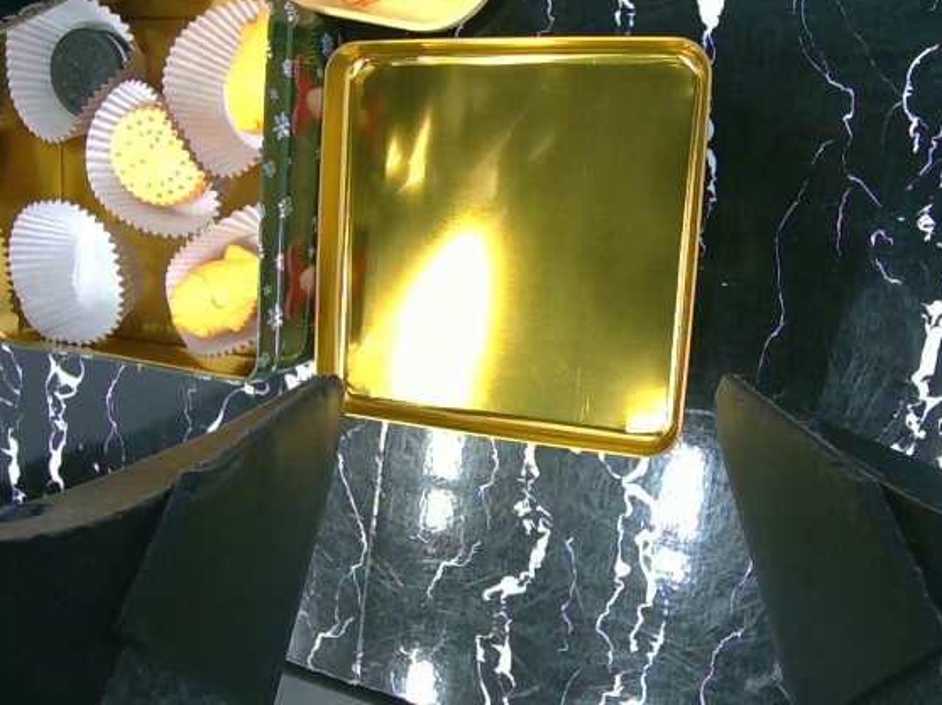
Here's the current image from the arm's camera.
In a left-right mirrored copy of this photo, which side shows the orange cookie at x=153, y=164, left or right?
Right
Relative to the black cookie at x=90, y=54, is a rightward gripper move in the camera view a move away from or toward it?
Away from
